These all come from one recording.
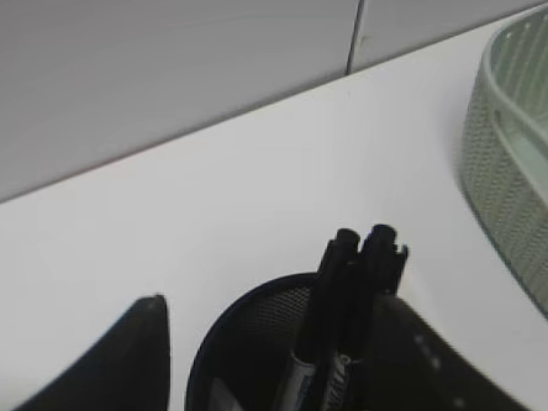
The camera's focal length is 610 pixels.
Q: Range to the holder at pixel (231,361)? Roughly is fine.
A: Maybe 198 mm.
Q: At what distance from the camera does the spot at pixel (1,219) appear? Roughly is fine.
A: Somewhere near 319 mm.
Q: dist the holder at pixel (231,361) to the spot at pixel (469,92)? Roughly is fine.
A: Just about 244 mm.
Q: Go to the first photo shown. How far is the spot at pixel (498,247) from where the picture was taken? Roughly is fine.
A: Maybe 316 mm.
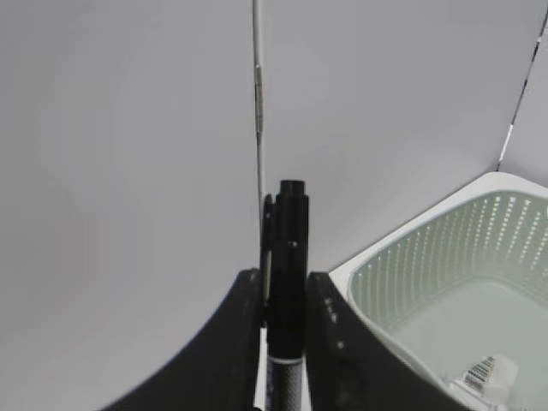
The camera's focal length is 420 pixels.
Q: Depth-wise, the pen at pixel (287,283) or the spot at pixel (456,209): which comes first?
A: The pen at pixel (287,283), I think.
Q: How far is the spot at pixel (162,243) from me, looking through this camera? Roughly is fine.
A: It's roughly 264 mm from the lens.
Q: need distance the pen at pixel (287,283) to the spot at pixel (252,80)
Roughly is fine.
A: Straight line: 164 mm.
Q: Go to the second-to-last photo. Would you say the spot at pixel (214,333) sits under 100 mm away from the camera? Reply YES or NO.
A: NO
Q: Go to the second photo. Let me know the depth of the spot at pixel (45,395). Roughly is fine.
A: About 261 mm from the camera.
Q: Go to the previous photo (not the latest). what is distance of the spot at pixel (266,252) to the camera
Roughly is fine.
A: It's roughly 313 mm from the lens.
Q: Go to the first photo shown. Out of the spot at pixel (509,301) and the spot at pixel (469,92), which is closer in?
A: The spot at pixel (509,301) is closest.
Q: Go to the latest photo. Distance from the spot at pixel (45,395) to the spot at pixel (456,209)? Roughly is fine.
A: Best guess: 318 mm.
